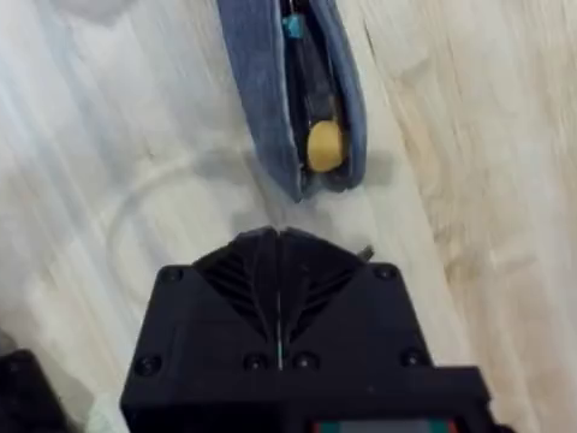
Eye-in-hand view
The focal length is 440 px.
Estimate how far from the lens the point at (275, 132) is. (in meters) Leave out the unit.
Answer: 0.333
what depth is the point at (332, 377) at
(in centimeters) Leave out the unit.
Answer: 11.4
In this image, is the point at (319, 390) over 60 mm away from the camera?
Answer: Yes.
